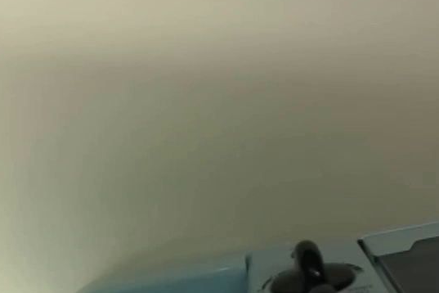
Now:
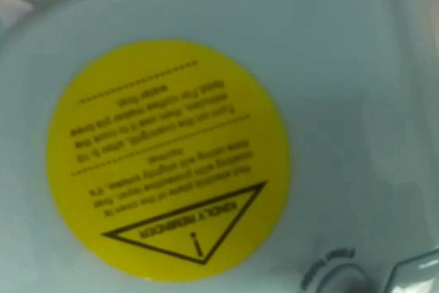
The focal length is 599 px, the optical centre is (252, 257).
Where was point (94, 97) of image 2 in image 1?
out of view
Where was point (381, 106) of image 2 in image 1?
out of view
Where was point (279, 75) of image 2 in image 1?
out of view
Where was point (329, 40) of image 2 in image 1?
out of view
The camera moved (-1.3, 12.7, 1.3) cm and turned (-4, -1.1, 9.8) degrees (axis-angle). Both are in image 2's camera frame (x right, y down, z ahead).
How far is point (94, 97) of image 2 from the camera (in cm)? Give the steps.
Match in image 1: out of view, so can't triangulate
Estimated depth ≈ 15.1 cm
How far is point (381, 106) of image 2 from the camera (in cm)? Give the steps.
Match in image 1: out of view, so can't triangulate
Estimated depth ≈ 15.8 cm
